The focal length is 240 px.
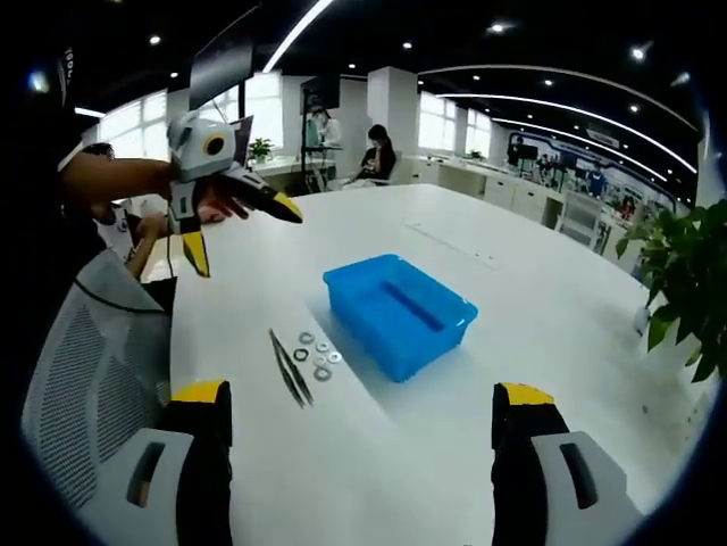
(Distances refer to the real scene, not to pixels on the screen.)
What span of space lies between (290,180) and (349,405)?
2.540m

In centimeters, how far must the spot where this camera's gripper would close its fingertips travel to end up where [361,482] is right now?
10.6

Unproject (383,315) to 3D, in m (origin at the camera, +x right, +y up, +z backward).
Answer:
(0.023, -0.051, -0.323)

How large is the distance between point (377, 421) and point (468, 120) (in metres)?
6.569

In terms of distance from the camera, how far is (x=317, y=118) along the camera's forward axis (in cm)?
210.4

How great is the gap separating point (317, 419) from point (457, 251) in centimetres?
44.0

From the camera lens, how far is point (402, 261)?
350mm

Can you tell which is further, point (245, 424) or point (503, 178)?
point (503, 178)

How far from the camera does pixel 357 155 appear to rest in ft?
13.870

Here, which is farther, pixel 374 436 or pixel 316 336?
pixel 316 336

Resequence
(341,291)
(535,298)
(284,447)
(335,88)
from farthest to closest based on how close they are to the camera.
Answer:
(335,88) → (535,298) → (341,291) → (284,447)

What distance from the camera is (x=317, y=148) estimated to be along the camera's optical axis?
73.52 inches

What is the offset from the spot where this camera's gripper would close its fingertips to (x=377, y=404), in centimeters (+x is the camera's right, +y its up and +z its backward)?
(0.7, -6.1, -8.6)

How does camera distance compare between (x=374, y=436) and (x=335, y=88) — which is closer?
(x=374, y=436)

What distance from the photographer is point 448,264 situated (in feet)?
1.494

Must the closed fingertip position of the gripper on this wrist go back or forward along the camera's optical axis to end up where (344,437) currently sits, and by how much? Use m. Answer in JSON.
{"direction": "forward", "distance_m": 0.055}

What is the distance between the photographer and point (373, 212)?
72.7cm

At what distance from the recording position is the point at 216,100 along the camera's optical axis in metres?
2.464

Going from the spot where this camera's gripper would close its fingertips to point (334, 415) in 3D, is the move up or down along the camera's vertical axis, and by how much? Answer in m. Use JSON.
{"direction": "down", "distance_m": 0.068}

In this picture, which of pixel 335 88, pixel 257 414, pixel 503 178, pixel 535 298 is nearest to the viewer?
pixel 257 414

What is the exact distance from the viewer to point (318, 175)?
233.0 centimetres

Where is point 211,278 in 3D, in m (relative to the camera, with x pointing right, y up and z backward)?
(-0.291, 0.000, -0.388)

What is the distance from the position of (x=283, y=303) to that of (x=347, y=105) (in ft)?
15.496

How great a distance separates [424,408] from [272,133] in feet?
13.788

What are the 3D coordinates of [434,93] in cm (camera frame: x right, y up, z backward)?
(150.8, 407.4, -402.0)

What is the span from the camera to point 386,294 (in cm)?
36.3

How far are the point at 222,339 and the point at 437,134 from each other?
5.754m
